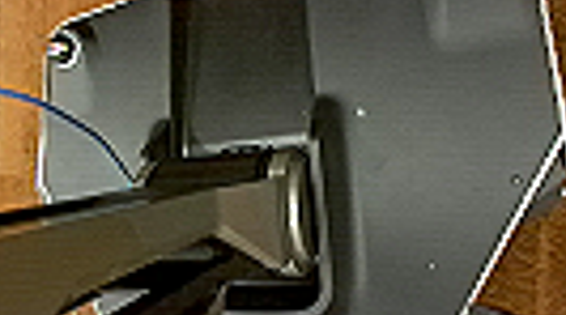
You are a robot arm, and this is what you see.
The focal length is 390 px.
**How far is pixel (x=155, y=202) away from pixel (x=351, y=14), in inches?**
12.1 inches.

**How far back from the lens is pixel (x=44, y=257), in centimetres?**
14.8 centimetres.

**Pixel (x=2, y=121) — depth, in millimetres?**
1002 millimetres.

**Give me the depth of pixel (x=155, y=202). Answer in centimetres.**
20.7 centimetres.

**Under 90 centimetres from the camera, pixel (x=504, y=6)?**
Yes.

